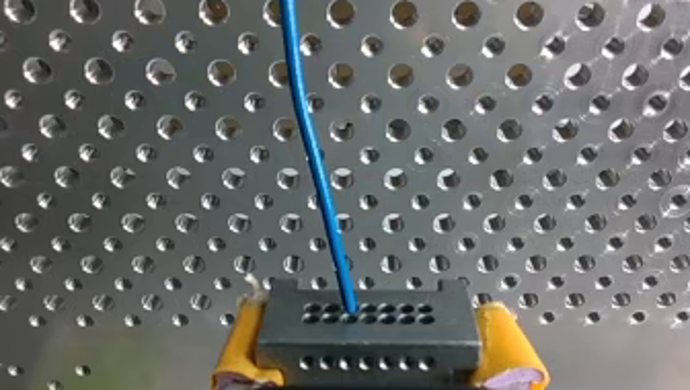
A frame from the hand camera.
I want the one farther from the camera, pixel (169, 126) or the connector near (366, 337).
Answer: pixel (169, 126)
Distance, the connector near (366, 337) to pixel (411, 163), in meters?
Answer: 0.122
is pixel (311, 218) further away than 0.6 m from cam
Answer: no
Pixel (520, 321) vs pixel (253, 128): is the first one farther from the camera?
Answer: yes
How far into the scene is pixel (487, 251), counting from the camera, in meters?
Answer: 0.249
